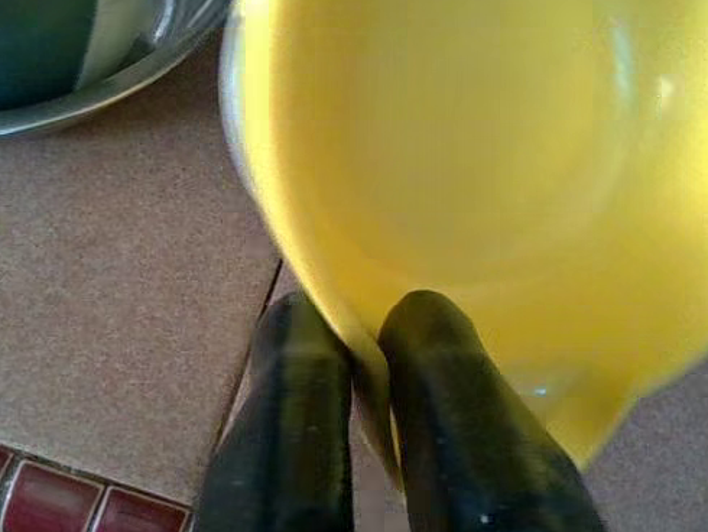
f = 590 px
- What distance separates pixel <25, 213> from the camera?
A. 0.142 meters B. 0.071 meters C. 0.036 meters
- A
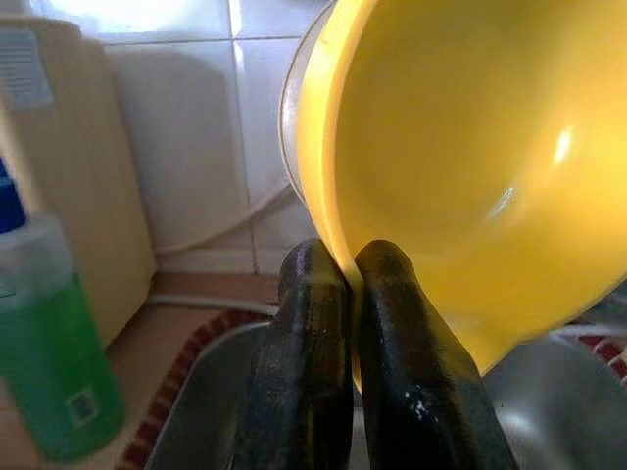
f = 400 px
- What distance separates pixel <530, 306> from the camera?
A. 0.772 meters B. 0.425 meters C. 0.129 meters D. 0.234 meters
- C
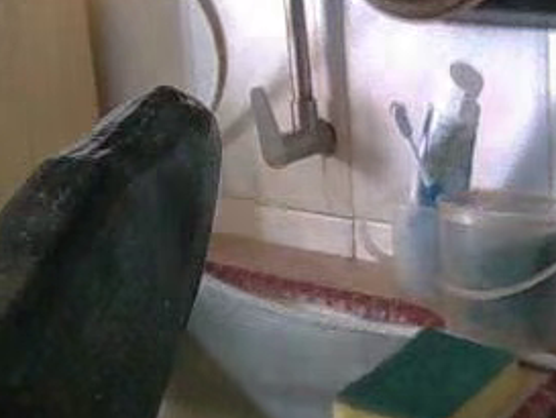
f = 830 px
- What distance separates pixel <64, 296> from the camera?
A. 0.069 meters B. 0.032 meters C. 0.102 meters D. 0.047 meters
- A
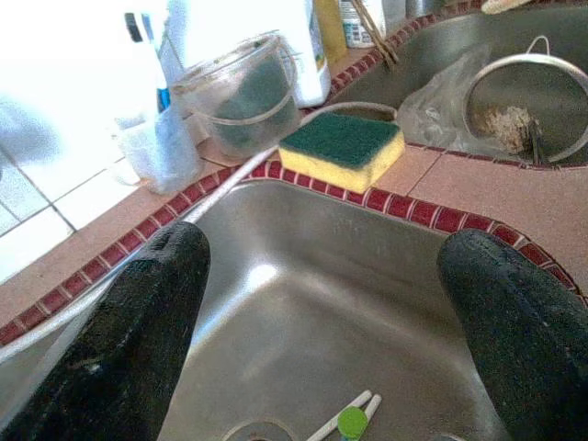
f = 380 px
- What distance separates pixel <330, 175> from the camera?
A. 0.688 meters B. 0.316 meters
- B
